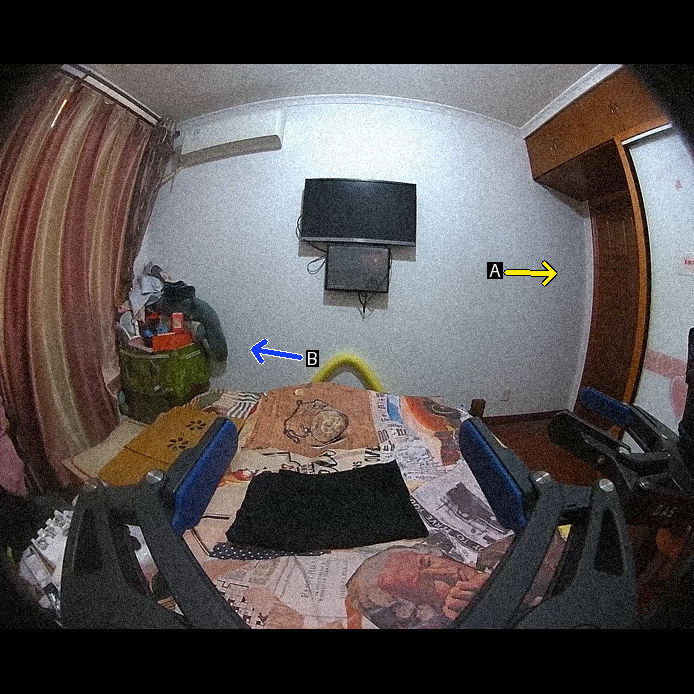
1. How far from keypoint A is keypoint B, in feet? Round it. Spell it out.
Eight feet.
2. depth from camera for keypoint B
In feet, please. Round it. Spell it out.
Six feet.
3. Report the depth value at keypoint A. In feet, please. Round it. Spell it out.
Five feet.
